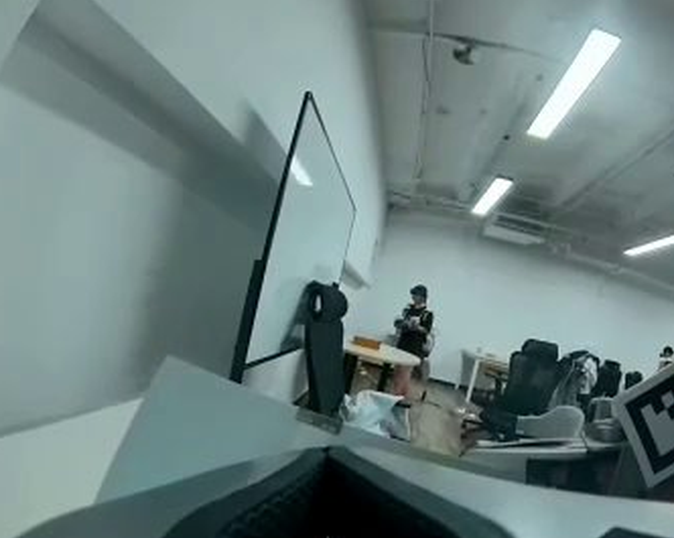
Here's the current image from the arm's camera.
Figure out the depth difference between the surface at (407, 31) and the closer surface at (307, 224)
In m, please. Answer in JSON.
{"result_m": 0.8}
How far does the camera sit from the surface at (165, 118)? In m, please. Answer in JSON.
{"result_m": 0.7}
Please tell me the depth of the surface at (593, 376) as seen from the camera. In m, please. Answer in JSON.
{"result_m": 4.1}
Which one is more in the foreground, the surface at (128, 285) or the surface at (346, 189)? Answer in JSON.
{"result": "surface at (128, 285)"}
